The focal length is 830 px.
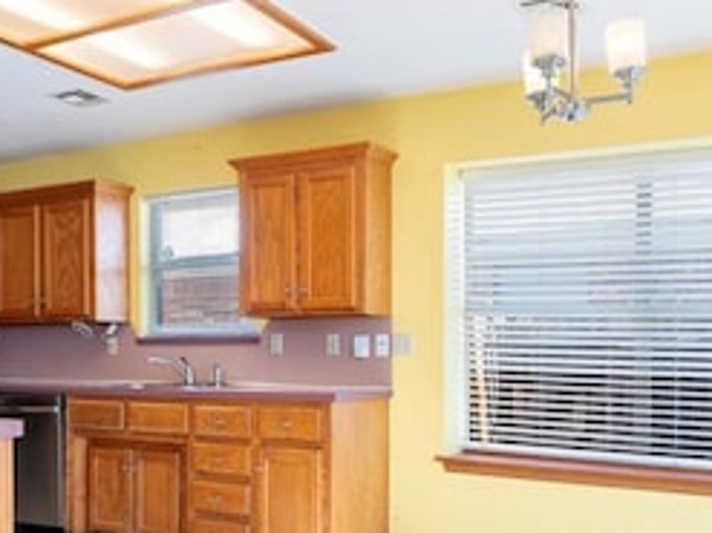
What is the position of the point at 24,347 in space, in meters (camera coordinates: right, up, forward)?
(-2.42, -0.60, 5.89)

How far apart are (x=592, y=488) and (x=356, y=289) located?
1512 mm

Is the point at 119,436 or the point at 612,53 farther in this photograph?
the point at 119,436

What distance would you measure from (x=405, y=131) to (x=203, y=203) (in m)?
1.48

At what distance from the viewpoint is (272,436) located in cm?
412

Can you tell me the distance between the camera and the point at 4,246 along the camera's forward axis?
18.3ft

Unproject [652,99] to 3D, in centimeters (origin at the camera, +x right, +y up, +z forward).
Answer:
(133, 73, 399)

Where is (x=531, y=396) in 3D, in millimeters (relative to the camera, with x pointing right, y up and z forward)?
(886, -676, 4246)

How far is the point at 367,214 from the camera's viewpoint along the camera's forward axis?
437 cm

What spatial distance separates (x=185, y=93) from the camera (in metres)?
4.46

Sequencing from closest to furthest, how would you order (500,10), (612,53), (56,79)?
(612,53) < (500,10) < (56,79)

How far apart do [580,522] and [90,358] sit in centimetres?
340

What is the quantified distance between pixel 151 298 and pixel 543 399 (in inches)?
104

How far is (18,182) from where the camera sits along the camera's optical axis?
5.95 m

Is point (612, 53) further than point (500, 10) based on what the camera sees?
No

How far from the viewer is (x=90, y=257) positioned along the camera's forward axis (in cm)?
521

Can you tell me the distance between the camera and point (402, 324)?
448cm

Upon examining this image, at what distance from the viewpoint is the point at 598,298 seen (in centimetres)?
411

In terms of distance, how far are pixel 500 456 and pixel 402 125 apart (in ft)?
5.98

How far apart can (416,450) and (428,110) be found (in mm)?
1789

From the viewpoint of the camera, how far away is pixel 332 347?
15.4 ft

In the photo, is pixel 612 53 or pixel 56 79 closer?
pixel 612 53

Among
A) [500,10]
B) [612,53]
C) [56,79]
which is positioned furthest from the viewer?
[56,79]
